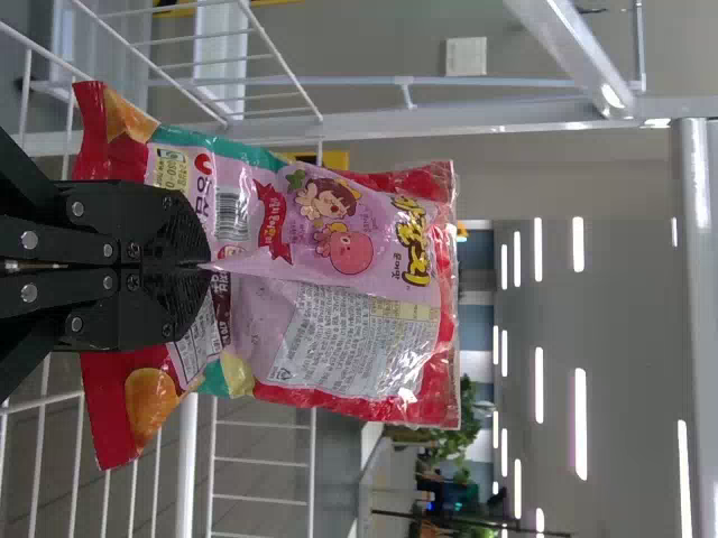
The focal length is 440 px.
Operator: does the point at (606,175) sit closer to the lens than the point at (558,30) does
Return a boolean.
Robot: false
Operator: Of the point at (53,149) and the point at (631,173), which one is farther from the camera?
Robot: the point at (631,173)
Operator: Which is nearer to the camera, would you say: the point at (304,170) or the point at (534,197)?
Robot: the point at (304,170)
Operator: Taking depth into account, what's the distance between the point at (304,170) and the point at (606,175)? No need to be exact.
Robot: 1.4 m
